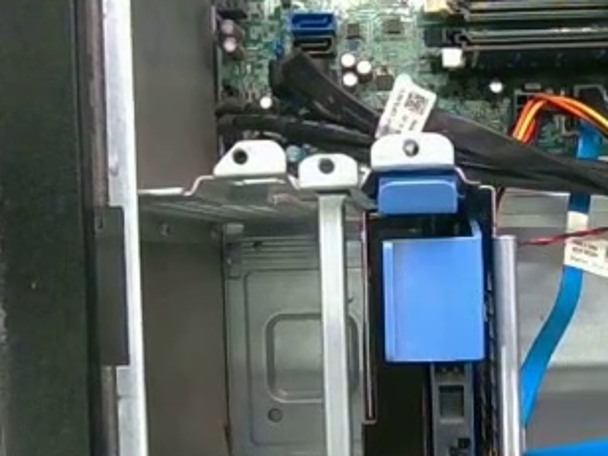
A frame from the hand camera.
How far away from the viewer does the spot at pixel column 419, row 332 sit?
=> 0.164 m
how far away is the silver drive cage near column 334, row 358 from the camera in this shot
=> 0.169 m
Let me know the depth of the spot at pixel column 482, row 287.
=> 0.163 m
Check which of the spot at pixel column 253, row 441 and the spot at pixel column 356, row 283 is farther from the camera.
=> the spot at pixel column 253, row 441
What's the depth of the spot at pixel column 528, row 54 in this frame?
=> 0.283 m
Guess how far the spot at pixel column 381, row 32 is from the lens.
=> 0.309 m
